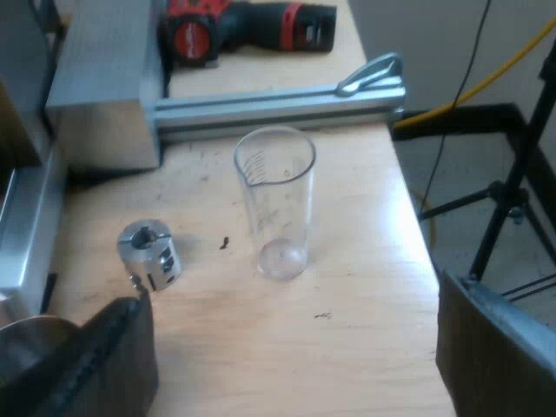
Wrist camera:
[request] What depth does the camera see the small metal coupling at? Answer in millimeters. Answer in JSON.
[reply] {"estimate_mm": 394}
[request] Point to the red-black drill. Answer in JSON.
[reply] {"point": [248, 24]}
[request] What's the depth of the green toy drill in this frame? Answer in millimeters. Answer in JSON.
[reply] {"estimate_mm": null}
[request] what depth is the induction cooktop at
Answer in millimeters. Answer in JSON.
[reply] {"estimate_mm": null}
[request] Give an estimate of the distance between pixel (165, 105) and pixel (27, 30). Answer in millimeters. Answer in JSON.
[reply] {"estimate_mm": 133}
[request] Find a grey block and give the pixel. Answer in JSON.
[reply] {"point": [104, 82]}
